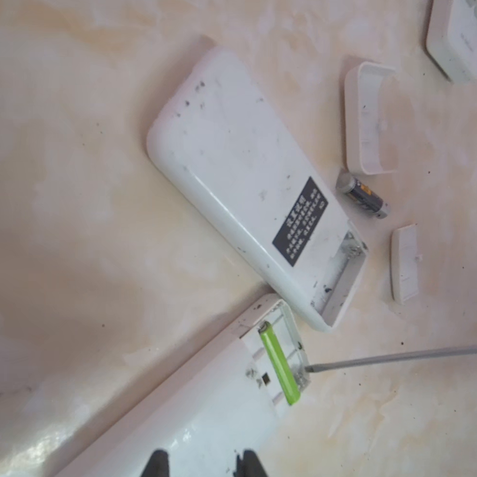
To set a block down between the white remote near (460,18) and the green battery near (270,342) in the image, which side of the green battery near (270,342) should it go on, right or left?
right

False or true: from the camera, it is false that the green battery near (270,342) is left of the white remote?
false

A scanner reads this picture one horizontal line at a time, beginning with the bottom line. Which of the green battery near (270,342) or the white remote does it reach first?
the green battery

